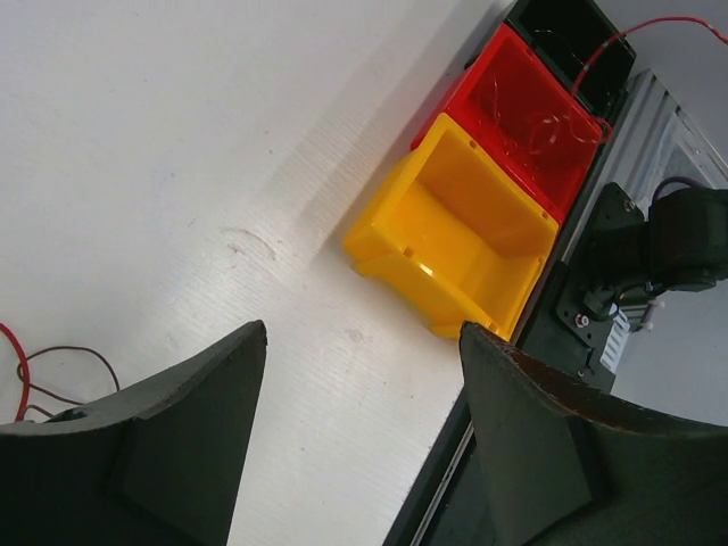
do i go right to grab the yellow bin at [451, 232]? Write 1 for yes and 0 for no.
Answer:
1
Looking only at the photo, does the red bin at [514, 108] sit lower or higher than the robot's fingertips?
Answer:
Higher
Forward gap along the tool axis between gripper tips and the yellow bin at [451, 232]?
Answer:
21.9 cm
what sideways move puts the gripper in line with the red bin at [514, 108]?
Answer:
Right by 14.6 cm
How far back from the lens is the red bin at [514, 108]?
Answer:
43.6 cm
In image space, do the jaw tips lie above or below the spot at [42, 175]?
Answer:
Below
